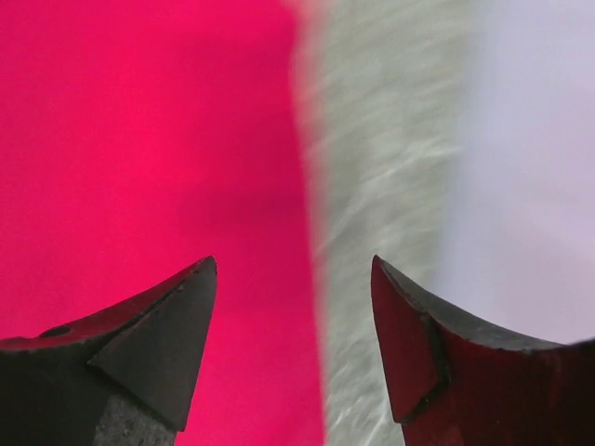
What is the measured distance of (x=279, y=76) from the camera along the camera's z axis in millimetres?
241

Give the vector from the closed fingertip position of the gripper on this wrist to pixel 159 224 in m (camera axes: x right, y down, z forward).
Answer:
(-0.083, -0.017, 0.073)

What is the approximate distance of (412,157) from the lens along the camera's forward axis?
0.315 meters

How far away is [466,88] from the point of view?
0.330 m

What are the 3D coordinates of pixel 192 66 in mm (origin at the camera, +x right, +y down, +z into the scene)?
(-65, -90, 212)

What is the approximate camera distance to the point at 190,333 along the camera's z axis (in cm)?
11.4

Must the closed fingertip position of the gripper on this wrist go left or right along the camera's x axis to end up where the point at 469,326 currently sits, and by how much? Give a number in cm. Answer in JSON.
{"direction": "right", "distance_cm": 4.1}

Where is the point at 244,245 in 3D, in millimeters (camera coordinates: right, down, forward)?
(-42, 17, 254)

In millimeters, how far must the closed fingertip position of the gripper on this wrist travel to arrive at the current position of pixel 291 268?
130

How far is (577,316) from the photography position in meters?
0.269

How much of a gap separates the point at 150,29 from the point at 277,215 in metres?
0.136

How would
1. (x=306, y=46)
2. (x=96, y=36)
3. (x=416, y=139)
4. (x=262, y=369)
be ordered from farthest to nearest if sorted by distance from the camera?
(x=416, y=139) > (x=262, y=369) > (x=306, y=46) > (x=96, y=36)

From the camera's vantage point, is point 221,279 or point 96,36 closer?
point 96,36

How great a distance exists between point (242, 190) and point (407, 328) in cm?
17.4

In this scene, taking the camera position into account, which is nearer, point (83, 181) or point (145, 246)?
point (83, 181)

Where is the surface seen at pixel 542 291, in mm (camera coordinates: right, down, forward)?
(190, 56, 290)

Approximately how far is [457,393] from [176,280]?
8.8 centimetres

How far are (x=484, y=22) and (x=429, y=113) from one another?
10.1 cm

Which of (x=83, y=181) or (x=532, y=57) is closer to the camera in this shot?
(x=83, y=181)

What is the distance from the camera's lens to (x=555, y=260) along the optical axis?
282mm

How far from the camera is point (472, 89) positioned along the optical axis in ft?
1.096

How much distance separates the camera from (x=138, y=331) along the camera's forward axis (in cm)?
8.1

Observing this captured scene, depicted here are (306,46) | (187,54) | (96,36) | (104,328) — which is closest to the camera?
(104,328)

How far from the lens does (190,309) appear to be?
0.114 metres

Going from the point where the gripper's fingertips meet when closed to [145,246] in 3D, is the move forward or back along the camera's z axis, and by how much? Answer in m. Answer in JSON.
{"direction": "forward", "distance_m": 0.072}

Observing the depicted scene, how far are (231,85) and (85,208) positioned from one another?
0.367ft

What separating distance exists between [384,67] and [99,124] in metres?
0.204
